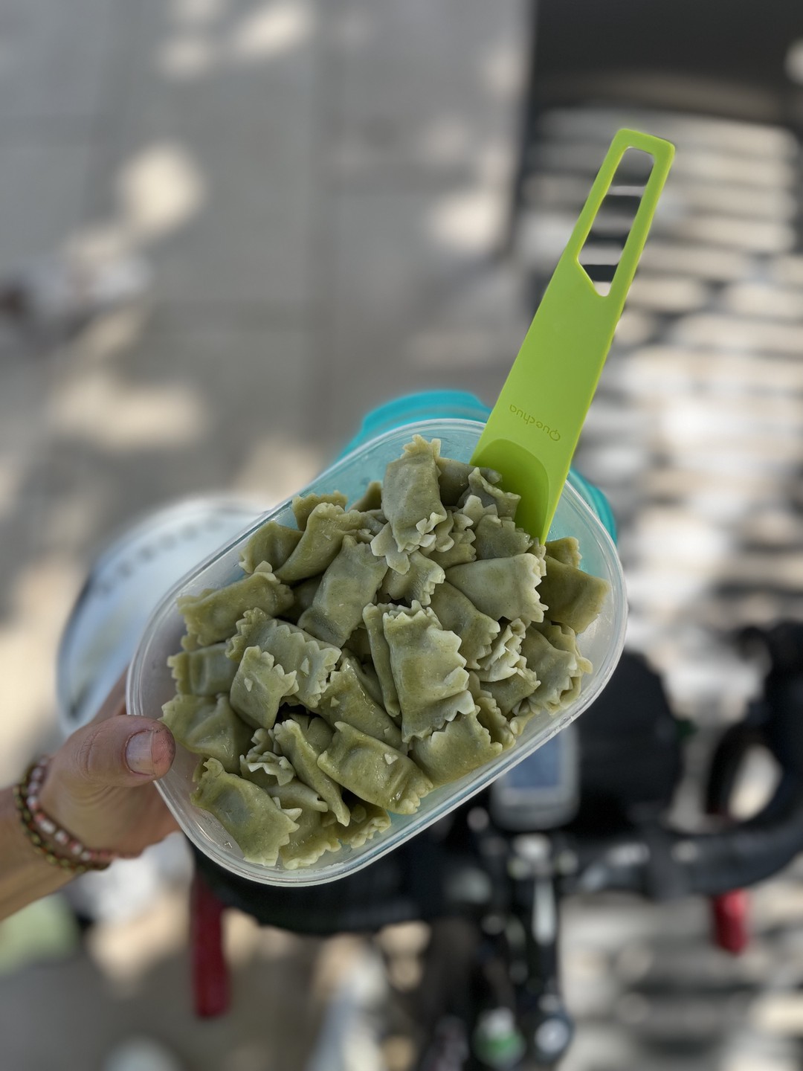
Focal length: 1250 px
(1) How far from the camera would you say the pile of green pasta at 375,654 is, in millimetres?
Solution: 436 millimetres
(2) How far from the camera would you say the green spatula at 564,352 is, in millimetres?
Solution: 417 millimetres
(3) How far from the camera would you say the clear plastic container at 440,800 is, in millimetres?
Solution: 448 millimetres
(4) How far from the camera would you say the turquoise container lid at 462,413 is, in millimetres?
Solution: 498 millimetres
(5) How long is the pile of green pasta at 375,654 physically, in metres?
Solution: 0.16 metres
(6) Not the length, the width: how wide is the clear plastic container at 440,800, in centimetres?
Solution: 13 centimetres
